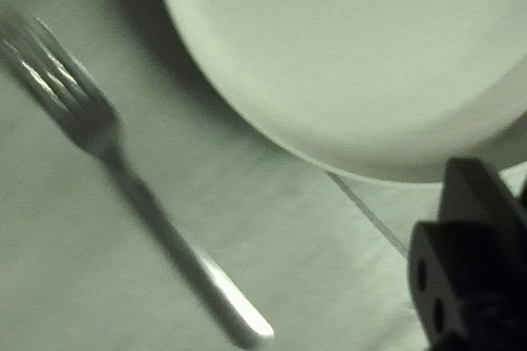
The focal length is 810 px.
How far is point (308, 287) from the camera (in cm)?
38.5
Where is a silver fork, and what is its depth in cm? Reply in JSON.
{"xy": [53, 75], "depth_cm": 35.3}
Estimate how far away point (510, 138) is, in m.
0.381
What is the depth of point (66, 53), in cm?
35.4
